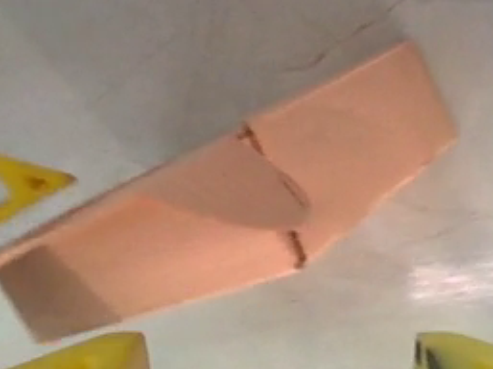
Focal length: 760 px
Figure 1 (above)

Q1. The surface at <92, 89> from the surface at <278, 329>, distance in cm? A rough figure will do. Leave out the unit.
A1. 15

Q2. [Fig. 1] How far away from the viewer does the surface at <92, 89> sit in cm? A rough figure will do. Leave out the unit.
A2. 39

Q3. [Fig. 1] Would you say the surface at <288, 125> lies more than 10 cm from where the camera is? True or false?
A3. True

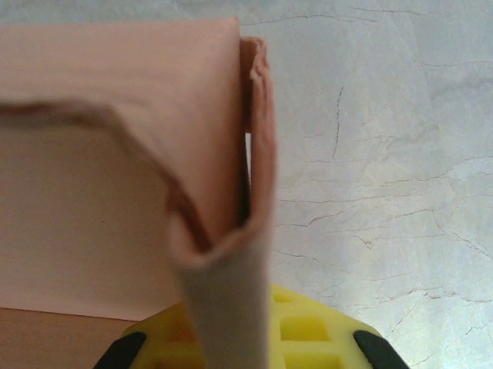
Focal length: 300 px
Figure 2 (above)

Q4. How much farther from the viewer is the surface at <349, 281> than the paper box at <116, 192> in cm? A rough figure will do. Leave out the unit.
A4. 8

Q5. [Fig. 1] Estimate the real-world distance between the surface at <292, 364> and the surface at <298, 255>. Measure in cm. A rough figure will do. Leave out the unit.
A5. 18

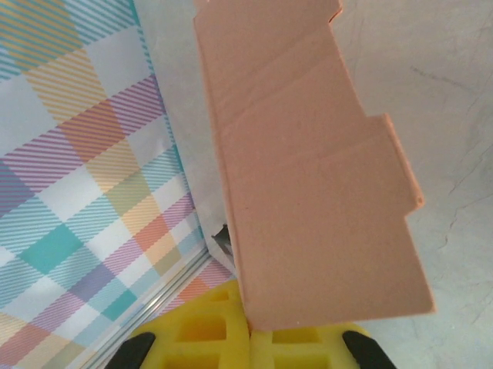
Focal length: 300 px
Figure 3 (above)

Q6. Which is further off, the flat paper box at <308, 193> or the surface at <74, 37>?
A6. surface at <74, 37>

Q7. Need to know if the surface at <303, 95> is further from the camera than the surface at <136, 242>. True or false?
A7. False

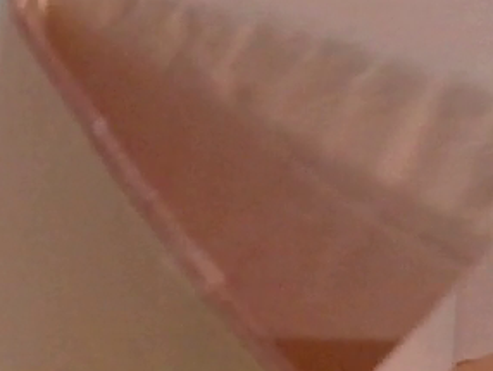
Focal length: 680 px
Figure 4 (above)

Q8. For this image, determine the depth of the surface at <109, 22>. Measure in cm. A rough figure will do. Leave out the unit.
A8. 5

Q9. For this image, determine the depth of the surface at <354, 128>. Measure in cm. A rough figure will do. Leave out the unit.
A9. 5

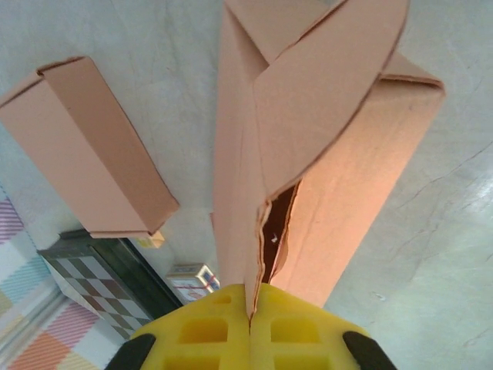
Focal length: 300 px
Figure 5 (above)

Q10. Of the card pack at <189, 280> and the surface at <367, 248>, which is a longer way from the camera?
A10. card pack at <189, 280>

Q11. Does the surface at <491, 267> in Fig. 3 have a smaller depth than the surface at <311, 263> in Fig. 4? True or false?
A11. False

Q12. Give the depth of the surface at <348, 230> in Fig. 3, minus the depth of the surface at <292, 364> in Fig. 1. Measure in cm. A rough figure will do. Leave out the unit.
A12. -31

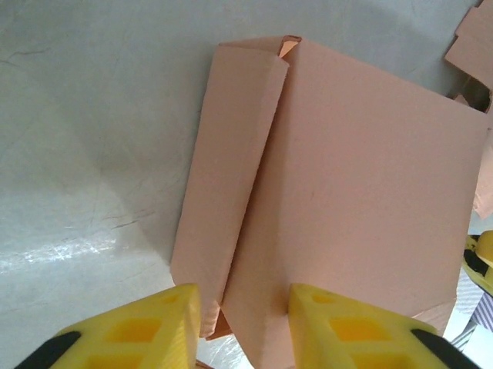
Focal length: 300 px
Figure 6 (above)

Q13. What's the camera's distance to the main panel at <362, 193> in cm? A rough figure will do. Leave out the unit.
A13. 10

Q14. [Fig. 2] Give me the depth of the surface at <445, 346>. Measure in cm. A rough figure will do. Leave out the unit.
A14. 26

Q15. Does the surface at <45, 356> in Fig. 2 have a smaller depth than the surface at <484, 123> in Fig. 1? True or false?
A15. True

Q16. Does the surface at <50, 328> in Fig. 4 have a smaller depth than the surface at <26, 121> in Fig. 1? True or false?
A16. True

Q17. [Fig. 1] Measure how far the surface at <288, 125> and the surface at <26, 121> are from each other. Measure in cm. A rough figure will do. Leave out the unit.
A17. 27

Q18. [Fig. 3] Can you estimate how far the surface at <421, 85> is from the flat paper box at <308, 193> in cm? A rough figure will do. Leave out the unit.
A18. 21

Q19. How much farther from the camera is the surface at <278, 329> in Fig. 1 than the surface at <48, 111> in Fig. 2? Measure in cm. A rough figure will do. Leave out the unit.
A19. 25

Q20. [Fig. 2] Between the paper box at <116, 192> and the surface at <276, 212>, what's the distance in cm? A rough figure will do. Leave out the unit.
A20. 9

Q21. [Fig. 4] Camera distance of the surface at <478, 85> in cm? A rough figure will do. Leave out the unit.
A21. 5

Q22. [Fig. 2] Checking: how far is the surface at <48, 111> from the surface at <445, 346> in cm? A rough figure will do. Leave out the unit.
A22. 34

